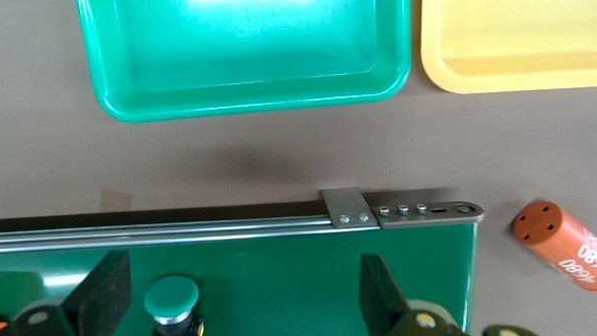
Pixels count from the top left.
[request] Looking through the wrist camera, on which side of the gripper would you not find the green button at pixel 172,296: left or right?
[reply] right
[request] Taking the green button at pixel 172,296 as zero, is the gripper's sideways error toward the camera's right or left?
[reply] right
